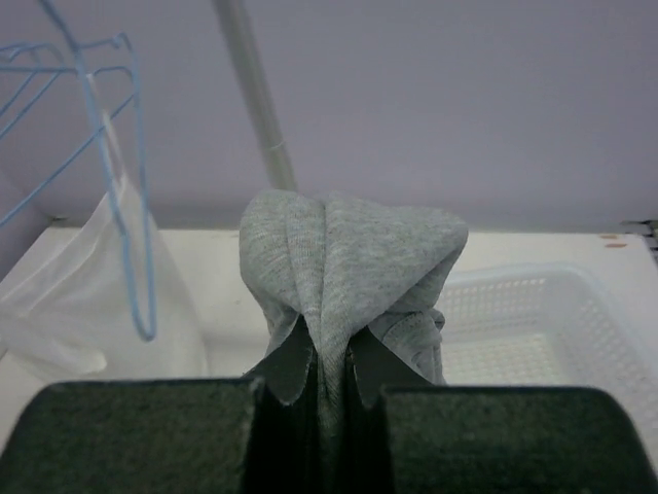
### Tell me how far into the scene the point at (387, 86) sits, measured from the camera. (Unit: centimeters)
The point at (387, 86) sits about 56 cm away.

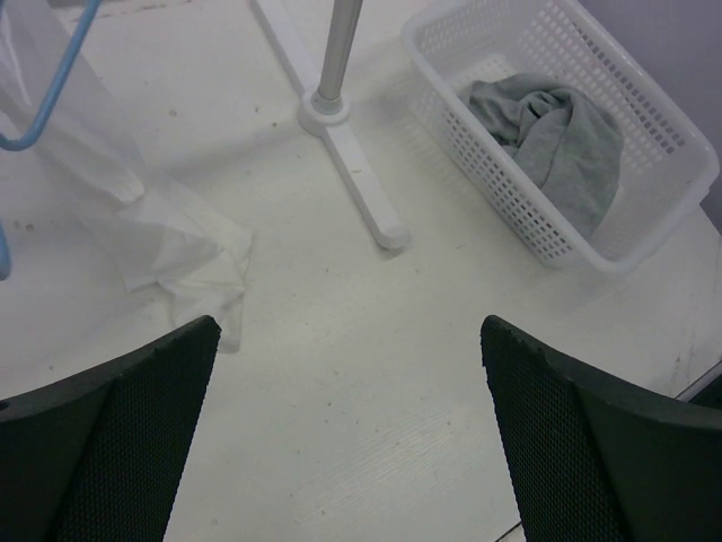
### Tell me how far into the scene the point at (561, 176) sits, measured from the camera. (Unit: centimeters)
The point at (561, 176) sits about 47 cm away.

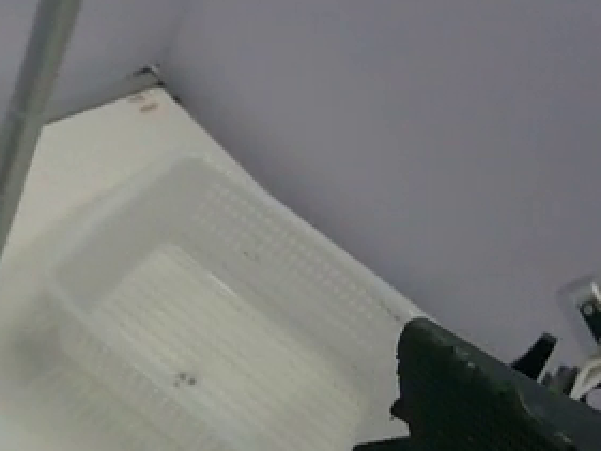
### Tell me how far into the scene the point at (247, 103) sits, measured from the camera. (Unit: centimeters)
The point at (247, 103) sits about 105 cm away.

